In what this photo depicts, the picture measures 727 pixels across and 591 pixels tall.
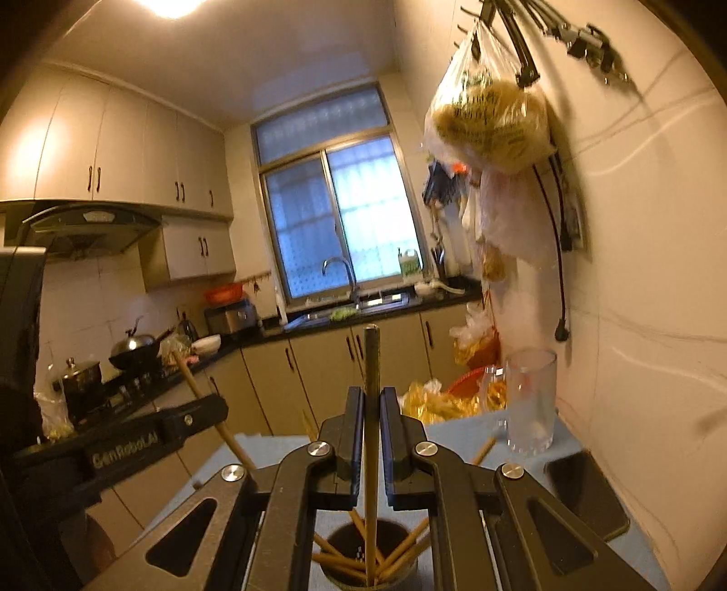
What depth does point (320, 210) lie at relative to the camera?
200.5 centimetres

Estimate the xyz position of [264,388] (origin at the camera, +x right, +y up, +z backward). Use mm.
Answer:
(-639, -412, -1604)

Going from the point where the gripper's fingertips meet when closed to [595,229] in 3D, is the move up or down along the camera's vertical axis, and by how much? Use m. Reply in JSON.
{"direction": "up", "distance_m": 0.192}

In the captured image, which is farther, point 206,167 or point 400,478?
point 206,167

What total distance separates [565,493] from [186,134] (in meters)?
2.410

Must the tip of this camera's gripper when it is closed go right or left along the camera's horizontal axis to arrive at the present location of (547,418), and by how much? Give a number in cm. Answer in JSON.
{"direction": "right", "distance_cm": 25.6}

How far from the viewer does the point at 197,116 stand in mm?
1408

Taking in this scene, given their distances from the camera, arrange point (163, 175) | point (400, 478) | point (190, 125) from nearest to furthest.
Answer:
point (400, 478) → point (163, 175) → point (190, 125)

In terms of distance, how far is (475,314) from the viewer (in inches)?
42.98

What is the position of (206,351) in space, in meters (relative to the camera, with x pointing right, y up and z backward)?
(-0.876, -0.163, -1.325)

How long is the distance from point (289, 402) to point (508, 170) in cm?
158.9

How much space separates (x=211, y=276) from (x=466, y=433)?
6.626 ft

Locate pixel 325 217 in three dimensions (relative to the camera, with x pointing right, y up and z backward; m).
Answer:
(-0.324, 0.786, -2.010)

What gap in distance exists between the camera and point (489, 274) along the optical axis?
3.087 ft

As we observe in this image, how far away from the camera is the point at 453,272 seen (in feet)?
5.675

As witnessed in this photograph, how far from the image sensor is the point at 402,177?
1821 millimetres

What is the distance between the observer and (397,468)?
0.074 m

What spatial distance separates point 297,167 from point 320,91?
2.324 ft

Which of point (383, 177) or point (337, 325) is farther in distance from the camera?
point (383, 177)

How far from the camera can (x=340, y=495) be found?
0.214 ft

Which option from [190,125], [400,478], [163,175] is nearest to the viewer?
[400,478]

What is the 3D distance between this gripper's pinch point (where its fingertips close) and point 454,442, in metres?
0.364

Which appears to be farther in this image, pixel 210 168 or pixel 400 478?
pixel 210 168

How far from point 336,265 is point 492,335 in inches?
51.51

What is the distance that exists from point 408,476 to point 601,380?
0.537 metres

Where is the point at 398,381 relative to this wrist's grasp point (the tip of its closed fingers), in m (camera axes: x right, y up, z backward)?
(0.161, -0.282, -1.334)

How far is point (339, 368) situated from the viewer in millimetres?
1499
